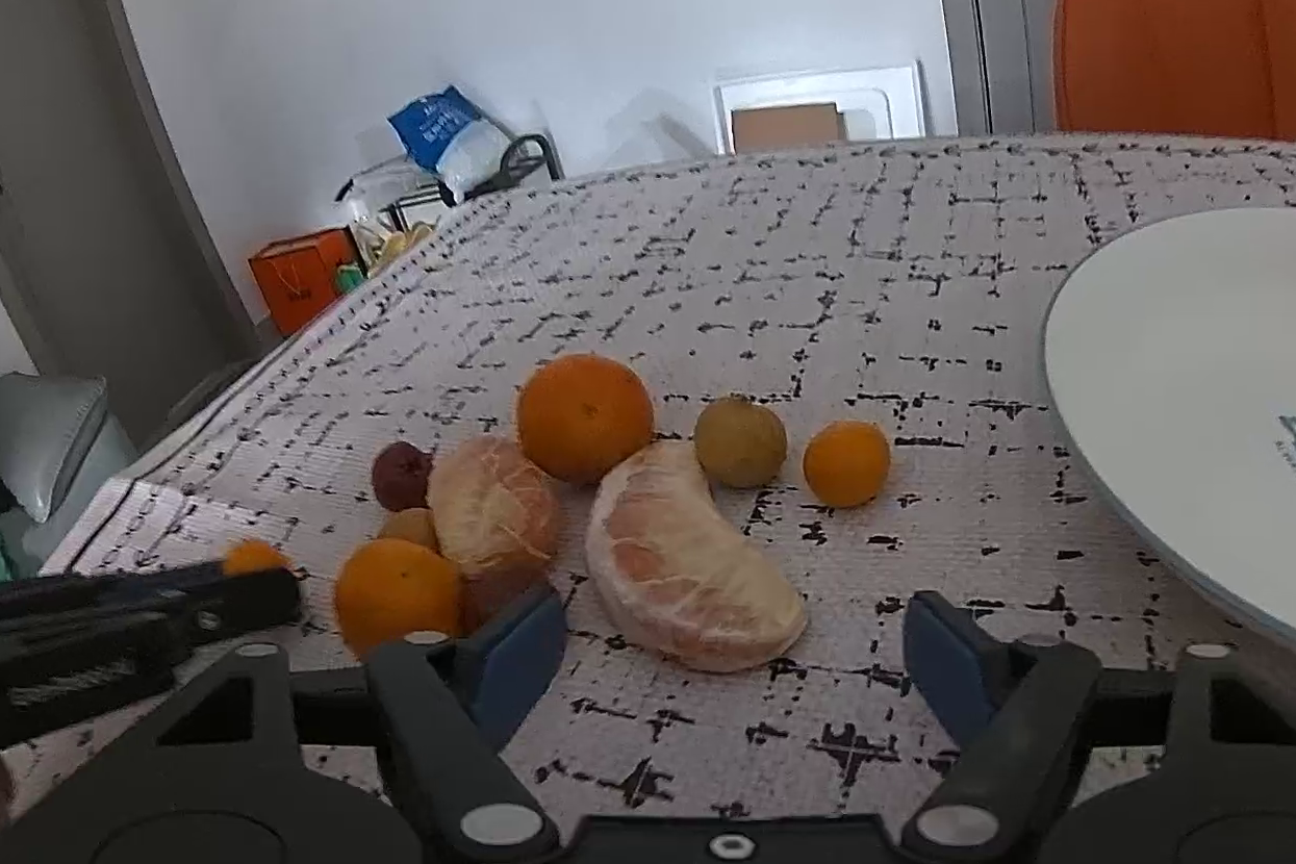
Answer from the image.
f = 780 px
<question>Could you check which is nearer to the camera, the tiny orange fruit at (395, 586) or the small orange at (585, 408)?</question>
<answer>The tiny orange fruit, it seems.</answer>
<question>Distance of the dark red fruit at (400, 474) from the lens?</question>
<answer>The depth is 25.4 cm.</answer>
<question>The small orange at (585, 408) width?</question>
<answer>Somewhere near 4.3 cm.</answer>
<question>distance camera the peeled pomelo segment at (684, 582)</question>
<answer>That's 18.7 cm.</answer>
